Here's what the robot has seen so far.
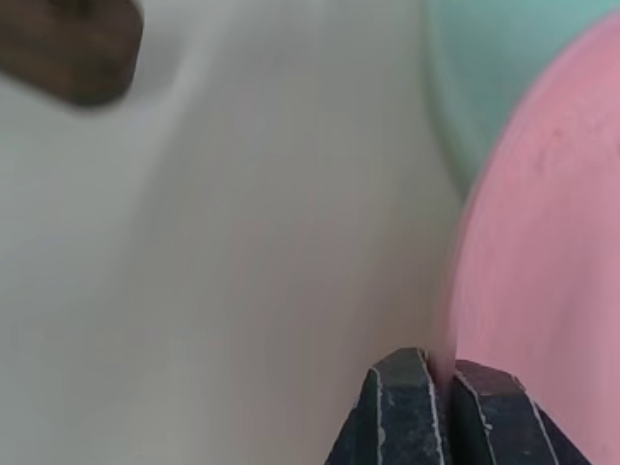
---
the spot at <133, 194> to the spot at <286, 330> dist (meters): 0.046
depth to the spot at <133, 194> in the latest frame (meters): 0.159
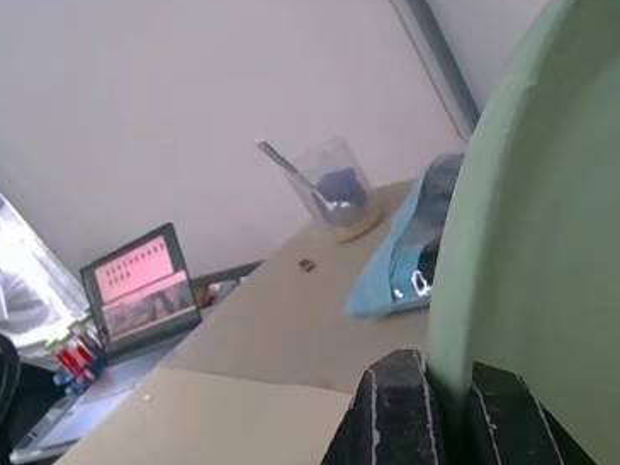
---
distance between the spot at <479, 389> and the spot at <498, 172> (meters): 0.027
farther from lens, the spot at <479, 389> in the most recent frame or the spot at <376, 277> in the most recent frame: spot at <376, 277> in the most recent frame
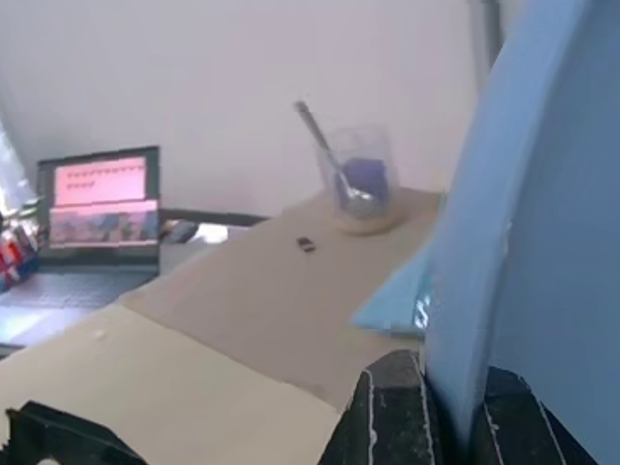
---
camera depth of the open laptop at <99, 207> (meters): 1.064
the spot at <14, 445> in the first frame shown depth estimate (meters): 0.128
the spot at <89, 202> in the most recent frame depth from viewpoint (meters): 1.071
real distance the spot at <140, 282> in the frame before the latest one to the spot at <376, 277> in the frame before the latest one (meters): 0.614
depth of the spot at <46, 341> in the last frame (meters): 0.699
